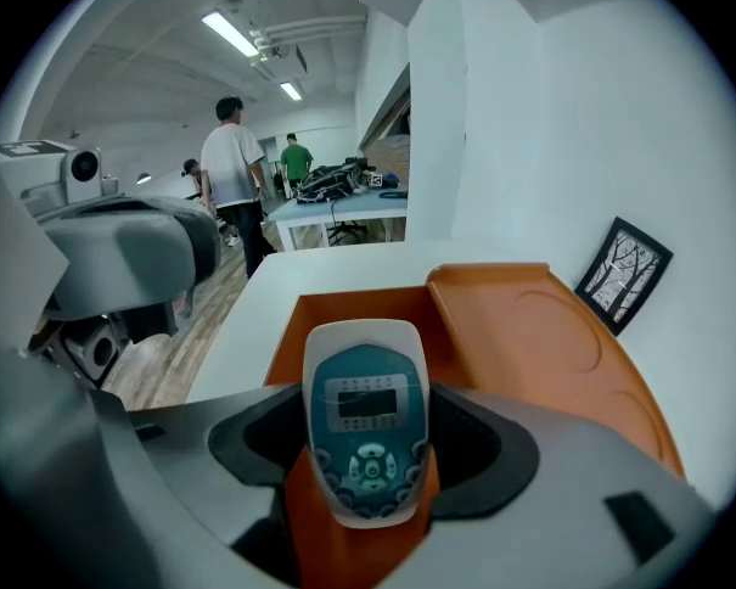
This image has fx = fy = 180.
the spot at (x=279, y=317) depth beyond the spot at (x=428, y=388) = 129 mm
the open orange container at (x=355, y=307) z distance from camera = 165 mm
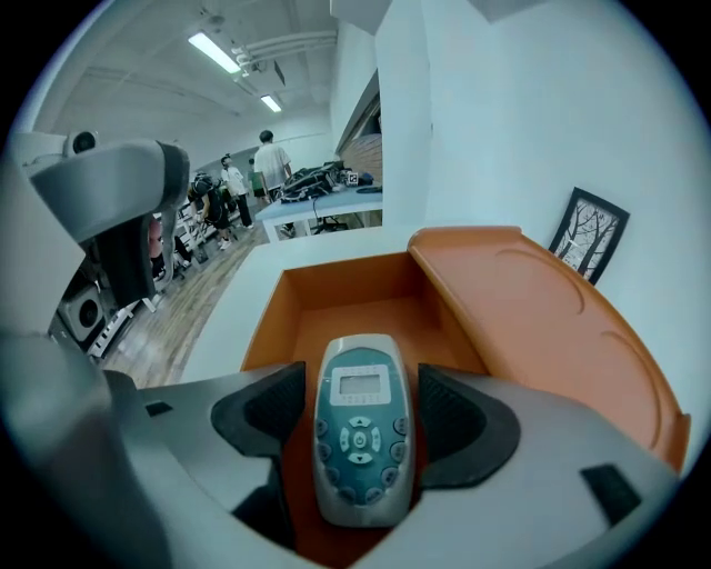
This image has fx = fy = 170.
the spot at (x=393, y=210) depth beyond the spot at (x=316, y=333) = 458 mm
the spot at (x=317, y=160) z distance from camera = 4102 mm
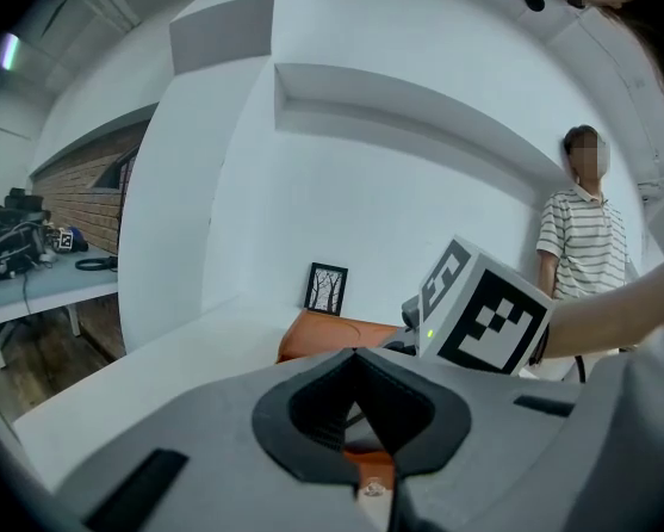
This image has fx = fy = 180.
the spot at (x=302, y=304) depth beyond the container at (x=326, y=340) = 307 mm
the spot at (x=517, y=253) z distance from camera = 531 mm
